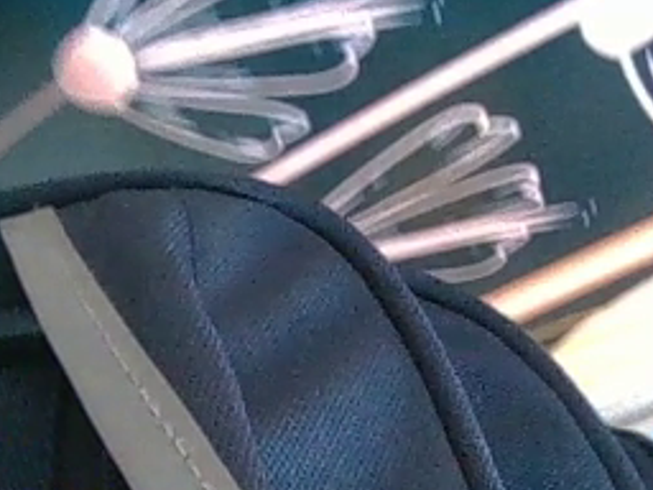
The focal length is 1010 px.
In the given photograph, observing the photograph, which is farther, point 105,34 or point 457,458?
point 105,34

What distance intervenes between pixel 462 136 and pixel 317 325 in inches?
9.05

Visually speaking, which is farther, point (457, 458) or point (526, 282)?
point (526, 282)

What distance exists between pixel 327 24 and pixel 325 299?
160 mm

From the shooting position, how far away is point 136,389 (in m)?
0.094

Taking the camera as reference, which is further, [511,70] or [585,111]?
[585,111]

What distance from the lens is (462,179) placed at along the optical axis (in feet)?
1.213

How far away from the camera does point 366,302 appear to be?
130mm

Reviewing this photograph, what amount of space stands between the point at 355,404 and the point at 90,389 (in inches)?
1.38

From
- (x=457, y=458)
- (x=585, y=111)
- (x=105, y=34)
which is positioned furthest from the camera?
(x=585, y=111)

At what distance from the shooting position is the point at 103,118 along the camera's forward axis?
277 millimetres

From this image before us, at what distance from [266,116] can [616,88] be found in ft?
0.405

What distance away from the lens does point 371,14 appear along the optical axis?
275 mm

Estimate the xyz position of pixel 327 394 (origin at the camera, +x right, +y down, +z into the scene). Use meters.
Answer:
(0.000, 0.017, 0.116)

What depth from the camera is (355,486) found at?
0.111 metres

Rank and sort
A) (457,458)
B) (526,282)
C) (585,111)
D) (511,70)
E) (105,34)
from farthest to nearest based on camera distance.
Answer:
(526,282) → (585,111) → (511,70) → (105,34) → (457,458)

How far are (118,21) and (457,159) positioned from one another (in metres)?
0.146

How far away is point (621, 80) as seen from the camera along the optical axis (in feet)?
1.119

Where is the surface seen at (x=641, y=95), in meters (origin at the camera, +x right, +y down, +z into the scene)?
(0.107, -0.050, 0.353)

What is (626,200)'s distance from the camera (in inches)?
16.76

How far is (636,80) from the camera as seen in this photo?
344 millimetres

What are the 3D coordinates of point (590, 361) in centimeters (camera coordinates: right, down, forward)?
(15.8, 7.1, 61.2)
